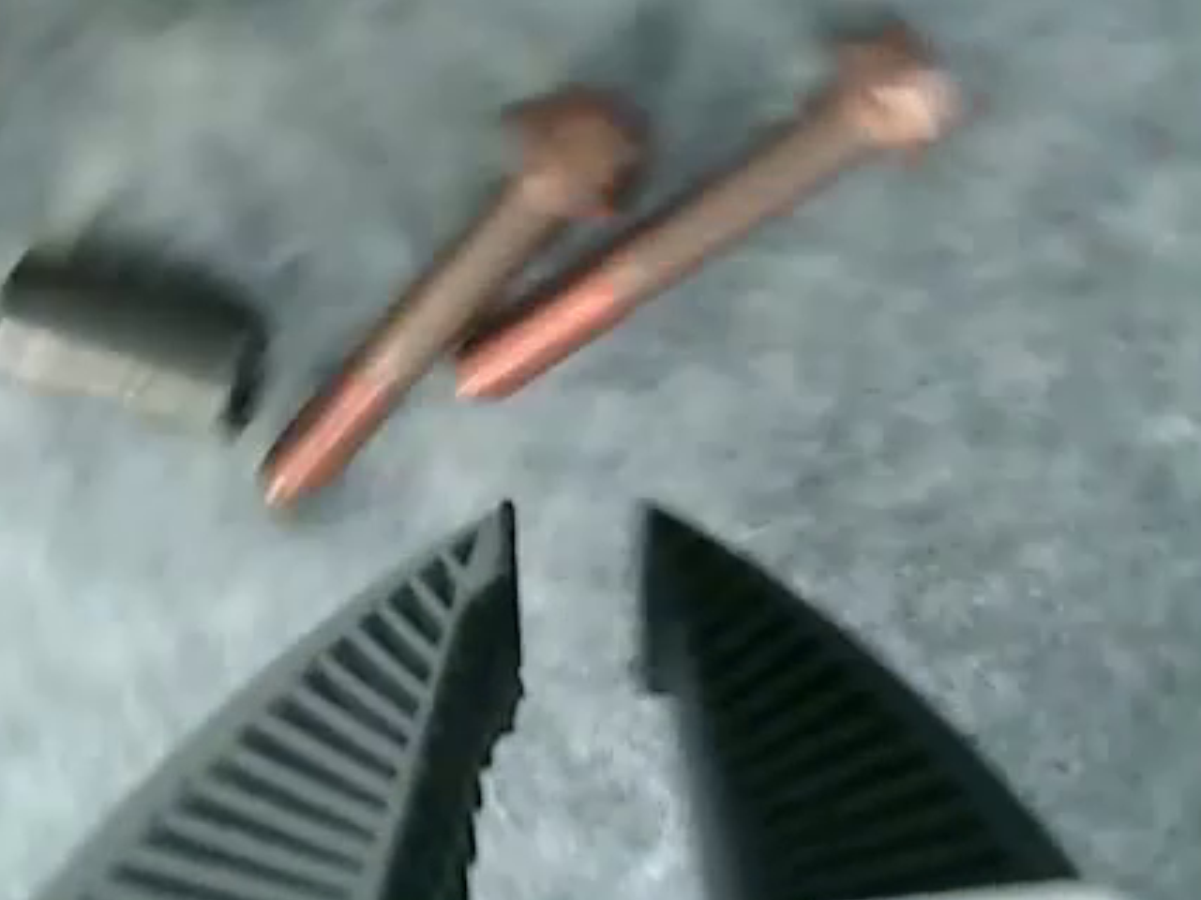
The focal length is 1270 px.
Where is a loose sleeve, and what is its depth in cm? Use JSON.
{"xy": [127, 336], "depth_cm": 16.6}
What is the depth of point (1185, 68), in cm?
15.2
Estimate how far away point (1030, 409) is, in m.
0.17
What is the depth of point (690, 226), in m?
0.15
